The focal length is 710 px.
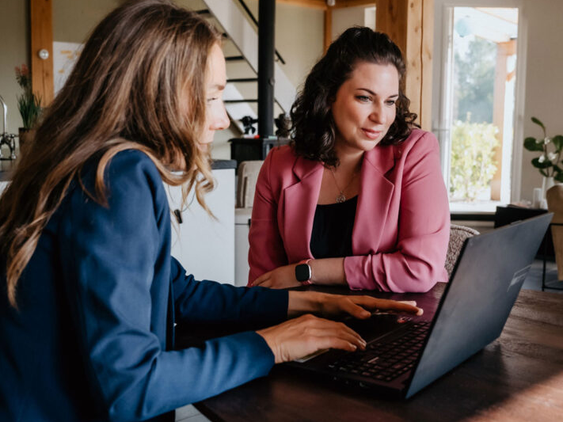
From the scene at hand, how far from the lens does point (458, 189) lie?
890 centimetres

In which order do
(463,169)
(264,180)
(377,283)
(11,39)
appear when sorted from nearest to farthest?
(377,283) < (264,180) < (11,39) < (463,169)

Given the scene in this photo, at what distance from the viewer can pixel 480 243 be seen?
903mm

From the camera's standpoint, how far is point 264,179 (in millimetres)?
1977

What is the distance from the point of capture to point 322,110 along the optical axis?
2.00 meters

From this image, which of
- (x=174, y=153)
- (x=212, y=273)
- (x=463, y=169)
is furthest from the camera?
(x=463, y=169)

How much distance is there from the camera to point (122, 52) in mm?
987

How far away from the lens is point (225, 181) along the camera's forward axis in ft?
12.2

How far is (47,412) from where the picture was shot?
96cm

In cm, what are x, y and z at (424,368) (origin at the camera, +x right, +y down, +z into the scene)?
(19, 21, 95)

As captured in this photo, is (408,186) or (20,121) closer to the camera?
(408,186)

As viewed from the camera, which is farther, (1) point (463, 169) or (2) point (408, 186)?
(1) point (463, 169)

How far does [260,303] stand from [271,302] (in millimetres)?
22

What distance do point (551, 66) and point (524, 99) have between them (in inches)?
17.7

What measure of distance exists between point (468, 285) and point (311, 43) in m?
9.02

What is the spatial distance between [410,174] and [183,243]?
6.42 feet

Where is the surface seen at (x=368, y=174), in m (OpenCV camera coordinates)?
(0.23, -0.10, 1.86)

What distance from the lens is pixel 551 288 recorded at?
5063mm

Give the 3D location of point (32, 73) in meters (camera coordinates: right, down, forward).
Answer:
(-2.58, -1.43, 7.53)

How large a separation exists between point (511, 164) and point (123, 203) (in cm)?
755

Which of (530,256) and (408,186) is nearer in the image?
(530,256)

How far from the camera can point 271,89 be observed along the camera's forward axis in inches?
263

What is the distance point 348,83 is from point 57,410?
1.24 m
